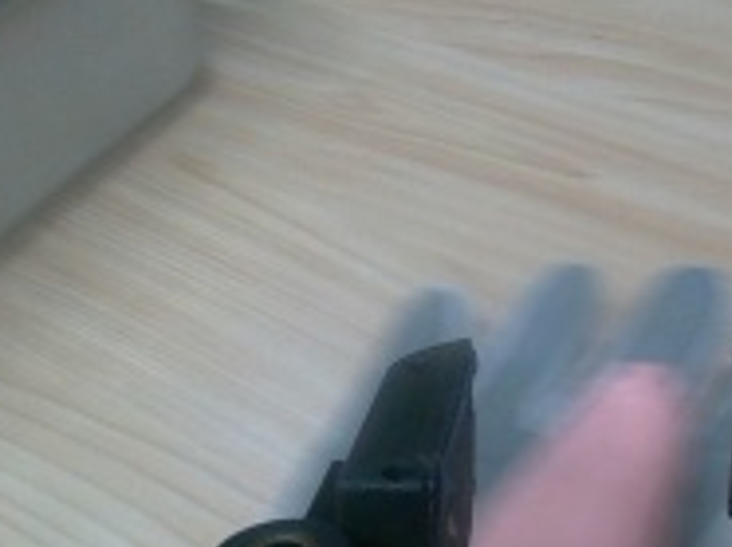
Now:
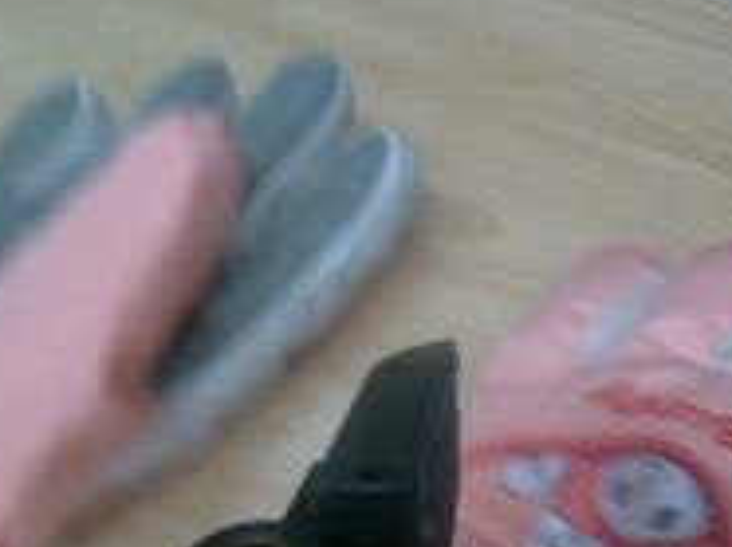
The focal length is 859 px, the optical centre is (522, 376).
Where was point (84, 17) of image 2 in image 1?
[404, 200]
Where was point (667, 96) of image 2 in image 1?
out of view
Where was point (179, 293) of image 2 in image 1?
out of view
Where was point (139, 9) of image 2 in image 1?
[455, 190]
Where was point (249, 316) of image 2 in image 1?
out of view
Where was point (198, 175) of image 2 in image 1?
[662, 439]
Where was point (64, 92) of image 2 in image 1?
[439, 305]
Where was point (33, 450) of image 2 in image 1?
out of view
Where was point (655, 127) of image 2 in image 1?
out of view
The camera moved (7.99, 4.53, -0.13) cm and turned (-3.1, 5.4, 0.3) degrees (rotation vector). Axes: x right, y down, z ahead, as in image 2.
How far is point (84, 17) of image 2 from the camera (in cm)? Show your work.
Match in image 1: (404, 200)
Lens distortion: small
With the camera's turn undone = (404, 200) rotated by (3.1, -5.4, -0.3) degrees = (317, 148)
Parallax in x = 317 - 84 = 233 px
Pixels from centre = 317 - 522 = -205 px
Depth = (focal length * move right - pixels from centre * move ahead) / parallax = (859 * 7.99 - (-205) * (-0.13)) / 233 = (6863.41 - 26.65) / 233 = 6836.76 / 233 = 29.3 cm
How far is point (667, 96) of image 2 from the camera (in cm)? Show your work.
Match in image 1: out of view, so can't triangulate
Depth by eye: about 27.8 cm
